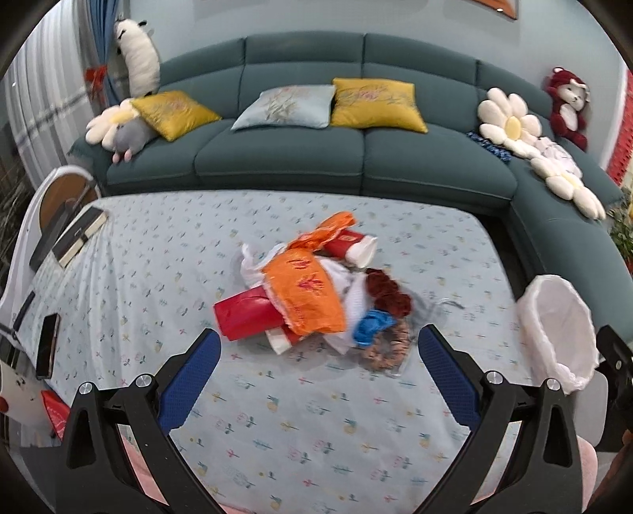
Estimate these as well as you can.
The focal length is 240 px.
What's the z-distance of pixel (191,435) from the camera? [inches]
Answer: Around 8.5 inches.
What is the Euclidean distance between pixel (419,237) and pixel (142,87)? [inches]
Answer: Looks like 81.9 inches.
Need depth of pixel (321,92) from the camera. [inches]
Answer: It's roughly 38.5 inches from the lens.
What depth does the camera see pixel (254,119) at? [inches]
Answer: I'd estimate 35.9 inches.
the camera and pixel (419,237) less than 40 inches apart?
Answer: yes
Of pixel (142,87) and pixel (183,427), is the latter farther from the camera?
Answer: no
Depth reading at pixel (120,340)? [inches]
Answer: It's about 11.4 inches away.
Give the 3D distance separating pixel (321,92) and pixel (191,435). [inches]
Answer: Roughly 50.4 inches.
